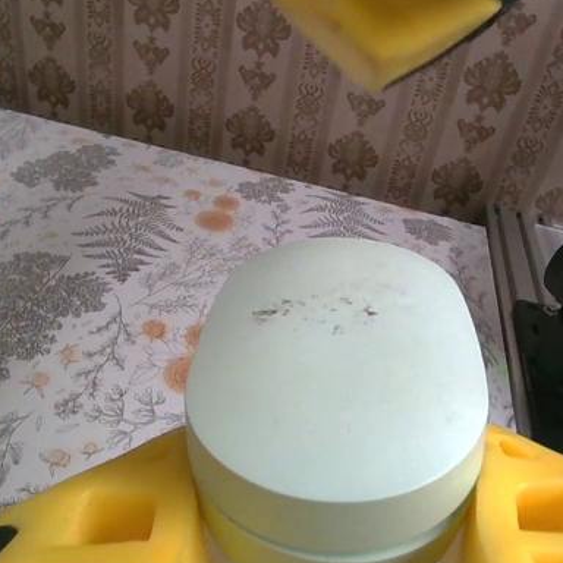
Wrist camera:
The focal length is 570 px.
open gripper how much for the lid @ (337, 400)? No need to be exact.
Answer:
Approximately 37 mm.
I want to know how far the lid @ (337, 400) is from the camera. No need to be exact.
Answer:
Around 66 mm.
